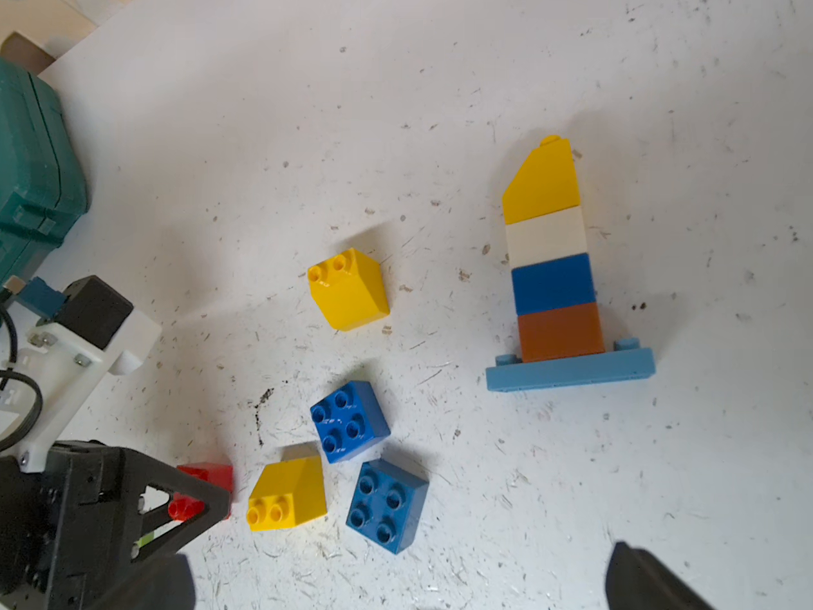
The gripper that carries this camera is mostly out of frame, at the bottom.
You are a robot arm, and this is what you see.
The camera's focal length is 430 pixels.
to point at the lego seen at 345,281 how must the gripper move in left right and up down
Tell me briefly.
Approximately 2.7 cm left and 0.9 cm up.
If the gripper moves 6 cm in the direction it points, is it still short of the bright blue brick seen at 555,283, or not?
yes
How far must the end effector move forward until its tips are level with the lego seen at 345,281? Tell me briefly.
15.7 cm in the pointing direction.
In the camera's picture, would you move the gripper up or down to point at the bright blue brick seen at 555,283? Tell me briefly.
Needs to go up.
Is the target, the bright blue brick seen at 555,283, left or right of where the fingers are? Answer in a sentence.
I'd say right.
